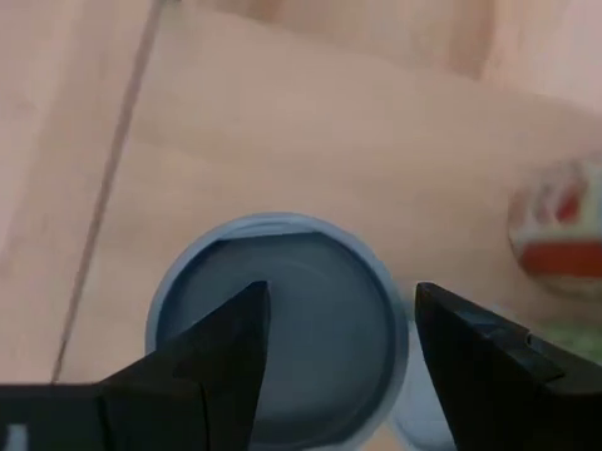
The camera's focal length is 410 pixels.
depth of point 250,77

Somewhere near 18.3 centimeters.

Of point 497,351 and point 127,424, which sits deeper in the scene?

Point 497,351 sits farther back.

How far is point 473,350 from where the picture was taken?

7.5 centimeters or so.

What is the distance between the camera and point 166,114?

17.9 centimeters or so.

What depth does the camera see point 467,67 at?

Approximately 23.6 centimeters.

